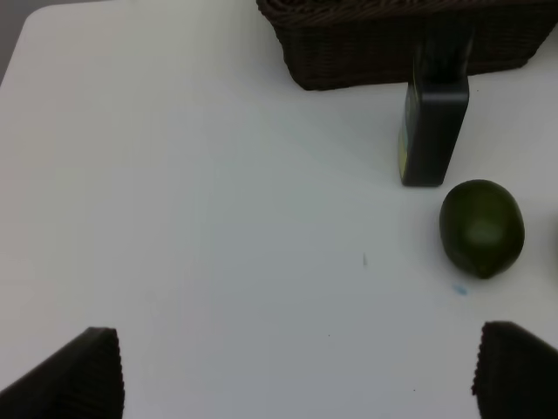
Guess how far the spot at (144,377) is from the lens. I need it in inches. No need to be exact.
Roughly 14 in from the viewpoint.

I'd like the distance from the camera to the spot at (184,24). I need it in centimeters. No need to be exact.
About 58 cm.

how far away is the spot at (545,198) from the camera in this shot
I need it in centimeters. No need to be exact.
44 cm, roughly.

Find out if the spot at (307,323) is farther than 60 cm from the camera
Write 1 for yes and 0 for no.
0

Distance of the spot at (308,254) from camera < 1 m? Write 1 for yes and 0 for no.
1

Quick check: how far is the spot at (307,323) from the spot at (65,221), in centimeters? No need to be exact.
Best guess: 22 cm.

